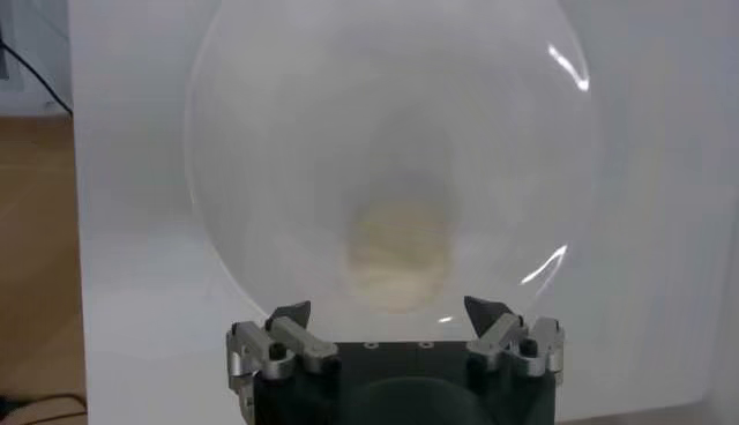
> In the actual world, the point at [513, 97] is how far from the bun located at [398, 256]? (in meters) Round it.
Around 0.16 m
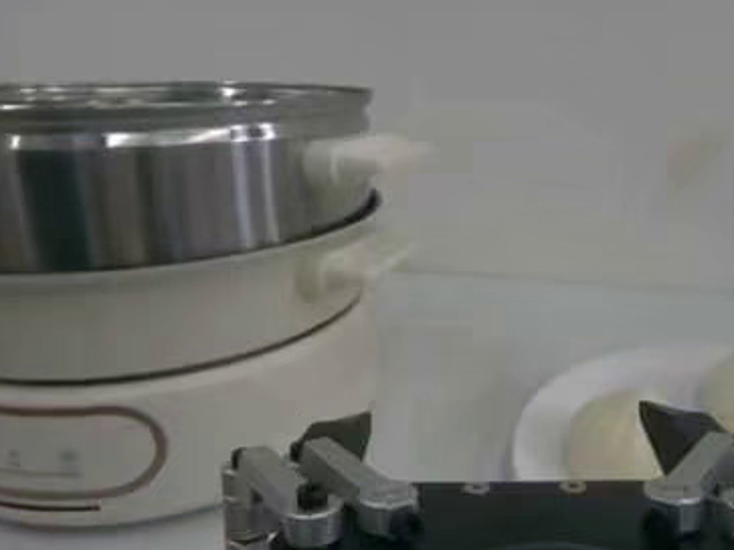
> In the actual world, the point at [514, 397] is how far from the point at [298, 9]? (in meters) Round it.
Around 0.50 m
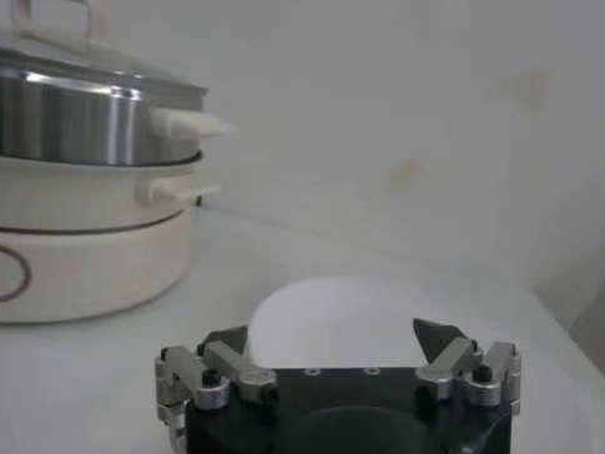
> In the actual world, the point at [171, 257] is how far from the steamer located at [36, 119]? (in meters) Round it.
Around 0.19 m
